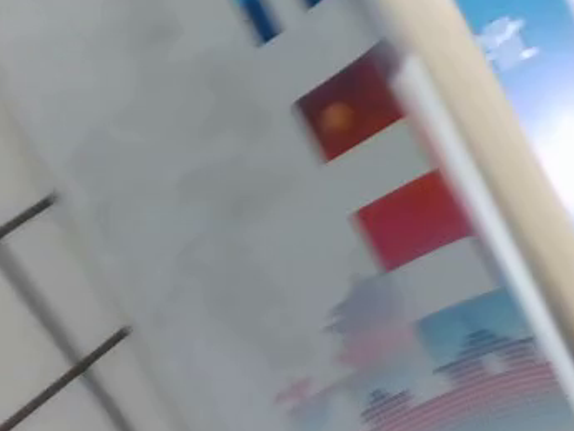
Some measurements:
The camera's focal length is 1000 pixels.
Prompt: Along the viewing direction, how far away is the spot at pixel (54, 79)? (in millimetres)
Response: approximately 290 millimetres

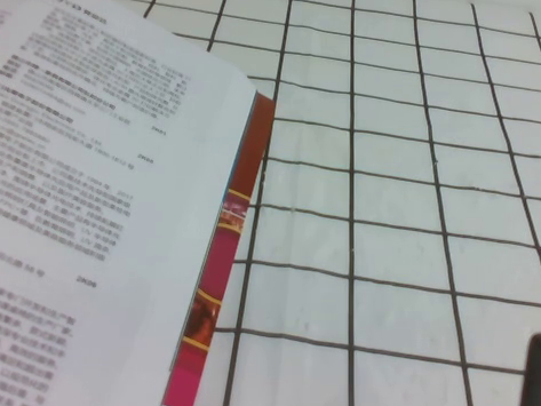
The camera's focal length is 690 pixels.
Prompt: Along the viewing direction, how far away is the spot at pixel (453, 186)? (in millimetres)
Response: approximately 380 millimetres

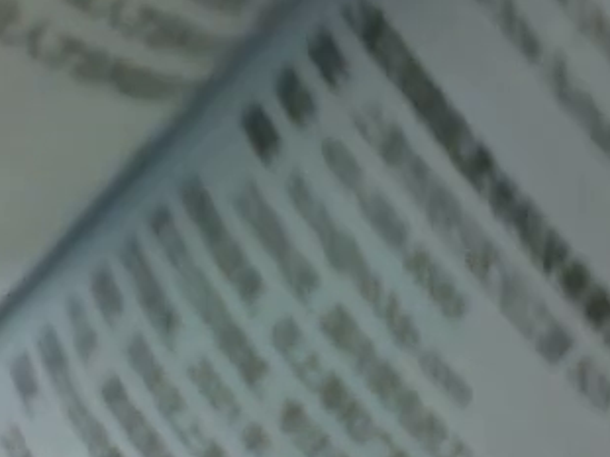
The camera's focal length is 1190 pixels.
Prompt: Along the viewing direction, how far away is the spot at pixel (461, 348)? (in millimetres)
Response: approximately 120 millimetres

